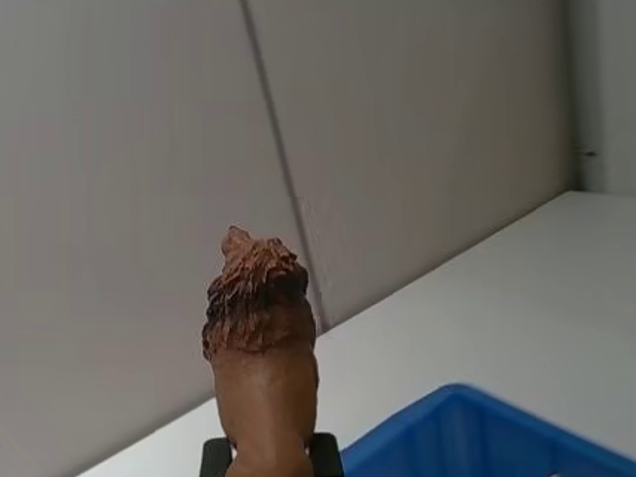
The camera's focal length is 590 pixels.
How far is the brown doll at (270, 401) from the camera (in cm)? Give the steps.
Physical size ≈ 2.9 cm
Opposite edges: (216, 405), (316, 398)
Apparent size = sqrt((316 - 216)^2 + (405 - 398)^2) = 100 px
Distance from the camera = focal length * physical size / apparent size = 590 * 2.9 / 100 = 17.1 cm
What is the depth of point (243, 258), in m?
0.175
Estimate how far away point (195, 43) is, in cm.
48.5
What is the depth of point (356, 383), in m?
0.511
